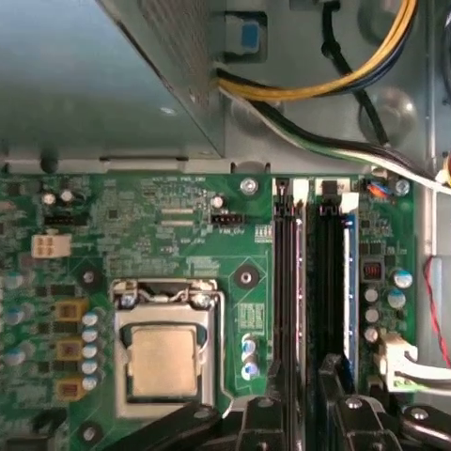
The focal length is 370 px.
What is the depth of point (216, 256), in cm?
17.9
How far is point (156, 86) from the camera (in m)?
0.092
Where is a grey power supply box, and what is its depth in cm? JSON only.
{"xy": [74, 76], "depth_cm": 8.6}
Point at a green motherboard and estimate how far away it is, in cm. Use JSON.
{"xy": [160, 225], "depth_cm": 17.9}
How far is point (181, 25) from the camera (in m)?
0.105
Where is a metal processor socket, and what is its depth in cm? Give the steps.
Pixel: (163, 362)
Edges: (114, 349), (214, 349)
Size in the image = 214 - 114 = 100 px
Real size ≈ 4.7 cm
Distance from the camera = focal length * real size / size in the image = 370 * 4.7 / 100 = 17.4 cm
